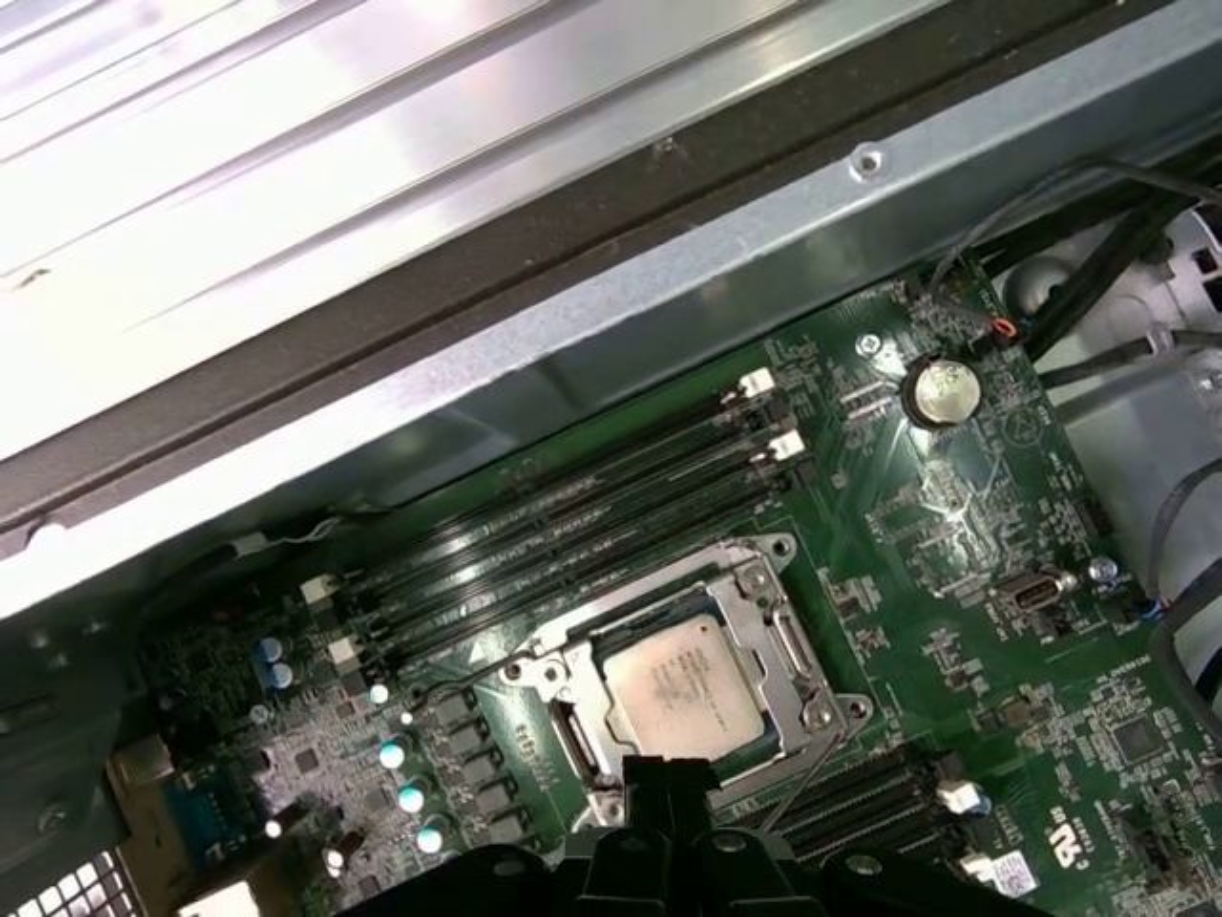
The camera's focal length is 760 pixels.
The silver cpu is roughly 4.0 centimeters across.
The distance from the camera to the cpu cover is 23.2 centimeters.
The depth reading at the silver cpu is 23.2 centimeters.
